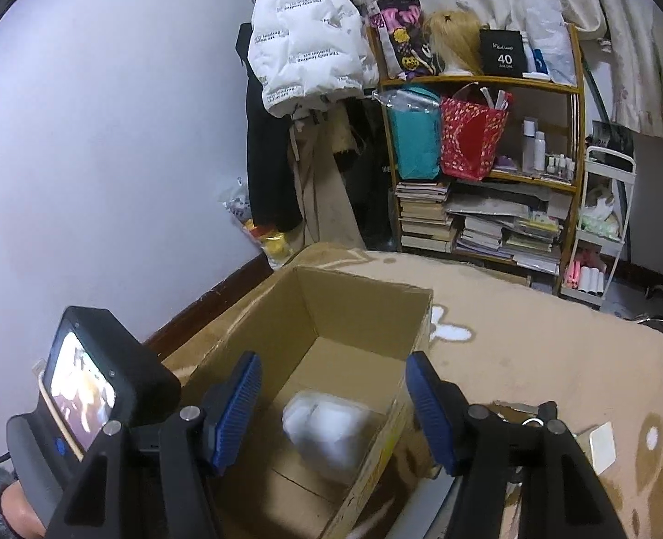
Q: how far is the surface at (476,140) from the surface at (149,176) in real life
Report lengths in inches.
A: approx 44.3 in
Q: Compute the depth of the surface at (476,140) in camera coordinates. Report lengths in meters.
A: Approximately 0.704 m.
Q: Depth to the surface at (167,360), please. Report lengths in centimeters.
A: The depth is 38.9 cm.
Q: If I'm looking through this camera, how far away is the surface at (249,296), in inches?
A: 19.8 in from the camera.
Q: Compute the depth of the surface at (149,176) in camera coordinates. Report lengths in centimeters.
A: Approximately 87.7 cm.
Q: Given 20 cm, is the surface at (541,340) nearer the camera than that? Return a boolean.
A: false
